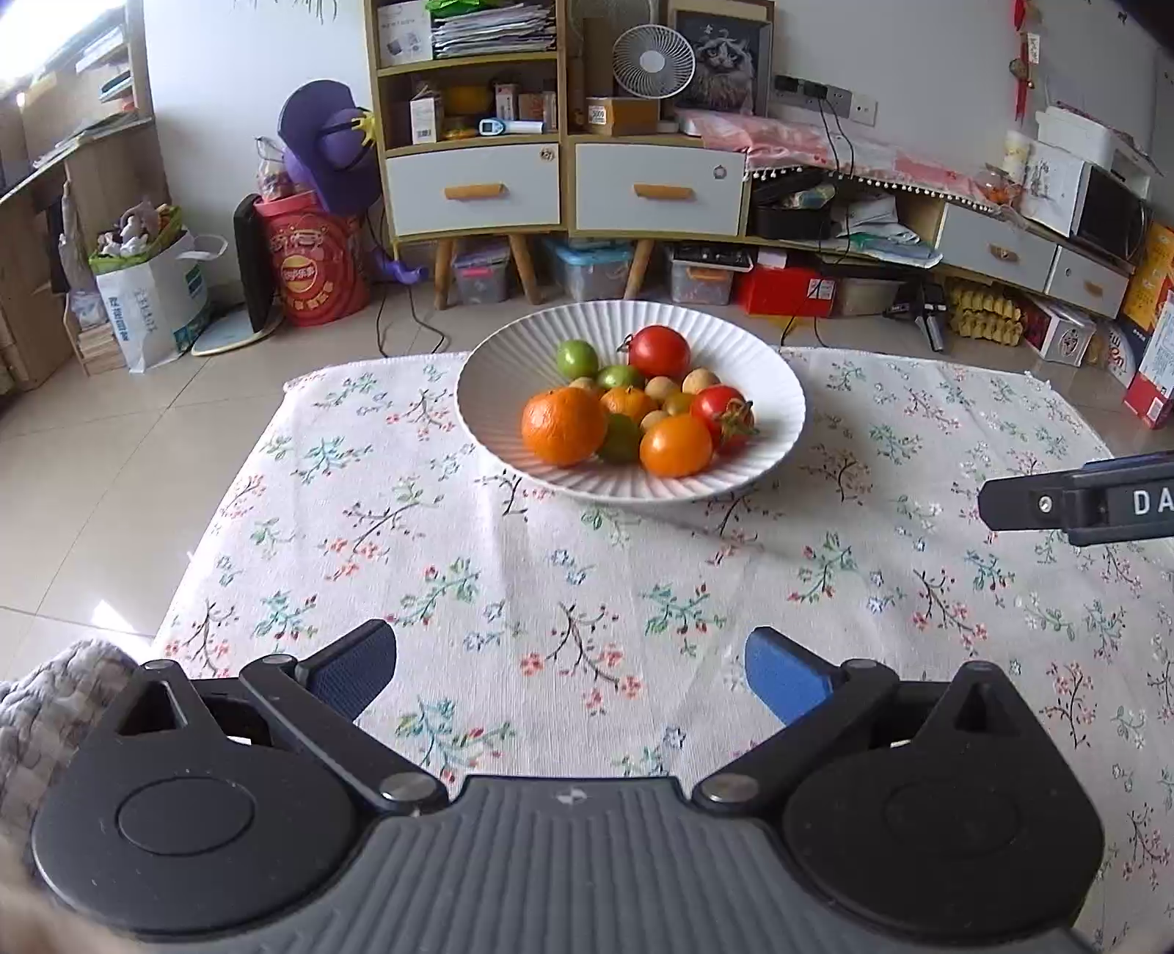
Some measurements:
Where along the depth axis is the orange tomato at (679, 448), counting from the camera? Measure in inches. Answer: 10.4 in
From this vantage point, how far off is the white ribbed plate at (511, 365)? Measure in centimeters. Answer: 34.7 cm
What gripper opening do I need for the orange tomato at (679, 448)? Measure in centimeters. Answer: 3.6 cm
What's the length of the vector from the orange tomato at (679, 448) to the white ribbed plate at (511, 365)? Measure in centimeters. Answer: 13.8 cm
